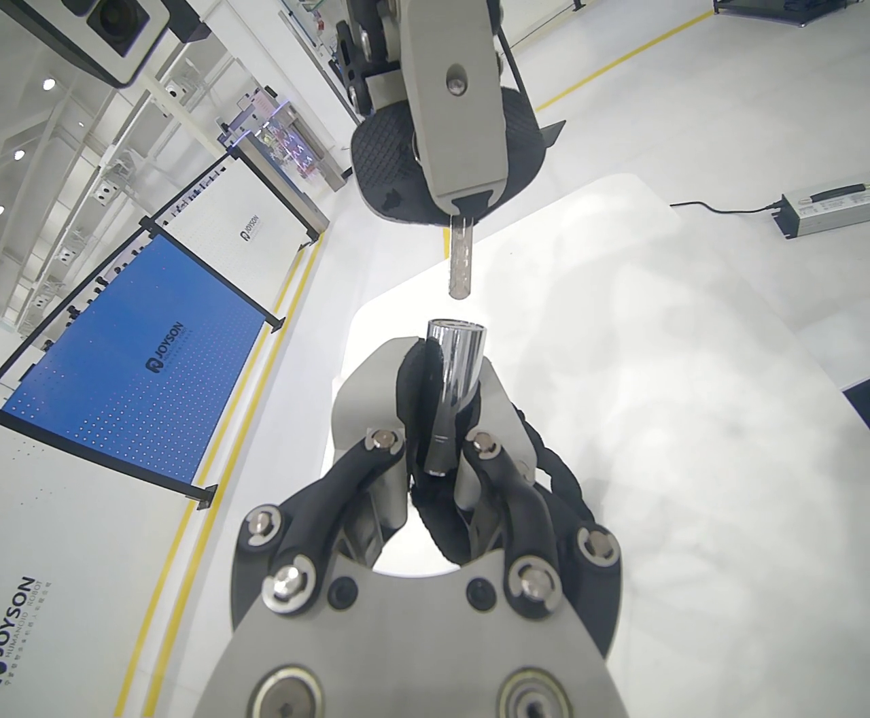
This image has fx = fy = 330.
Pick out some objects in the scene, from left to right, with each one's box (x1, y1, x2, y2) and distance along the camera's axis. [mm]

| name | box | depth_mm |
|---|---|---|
| blue partition panel | [2, 236, 264, 484] | 1852 |
| white partition panel | [165, 161, 309, 310] | 2873 |

